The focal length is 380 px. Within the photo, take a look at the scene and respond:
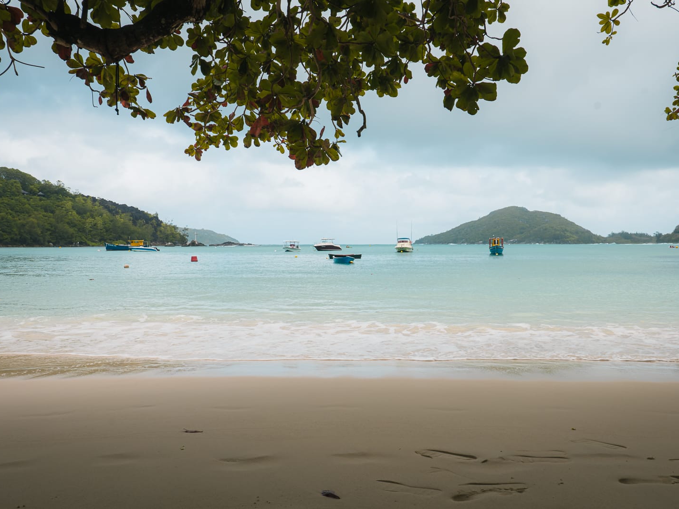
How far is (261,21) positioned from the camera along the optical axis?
7.58 feet

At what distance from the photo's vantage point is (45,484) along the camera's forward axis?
7.77 feet

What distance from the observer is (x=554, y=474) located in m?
2.49

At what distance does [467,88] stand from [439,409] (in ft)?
10.5

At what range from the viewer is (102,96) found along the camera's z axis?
2932 millimetres

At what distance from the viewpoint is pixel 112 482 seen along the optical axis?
2.41 meters

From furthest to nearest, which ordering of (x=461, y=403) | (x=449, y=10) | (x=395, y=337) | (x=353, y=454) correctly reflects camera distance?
(x=395, y=337) > (x=461, y=403) > (x=353, y=454) > (x=449, y=10)

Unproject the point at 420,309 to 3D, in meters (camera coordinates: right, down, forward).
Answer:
(2.98, 2.04, 13.97)

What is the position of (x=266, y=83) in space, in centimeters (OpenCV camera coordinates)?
(-41, -96, 211)

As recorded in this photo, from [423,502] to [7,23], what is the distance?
3624mm

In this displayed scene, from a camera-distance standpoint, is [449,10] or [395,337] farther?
[395,337]

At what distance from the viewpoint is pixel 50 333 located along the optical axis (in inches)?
374

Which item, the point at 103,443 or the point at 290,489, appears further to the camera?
the point at 103,443

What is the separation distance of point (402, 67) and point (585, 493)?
2.81 metres

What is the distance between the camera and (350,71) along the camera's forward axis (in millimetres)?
2285

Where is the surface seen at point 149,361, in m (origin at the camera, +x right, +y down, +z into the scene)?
(-3.30, 1.87, 6.59)

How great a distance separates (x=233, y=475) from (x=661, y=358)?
789 cm

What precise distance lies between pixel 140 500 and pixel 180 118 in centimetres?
279

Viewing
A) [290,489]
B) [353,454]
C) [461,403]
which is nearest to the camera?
[290,489]

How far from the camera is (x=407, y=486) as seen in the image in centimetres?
235

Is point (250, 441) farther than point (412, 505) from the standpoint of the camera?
Yes

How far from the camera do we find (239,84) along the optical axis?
242 centimetres

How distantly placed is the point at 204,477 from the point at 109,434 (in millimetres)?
1323
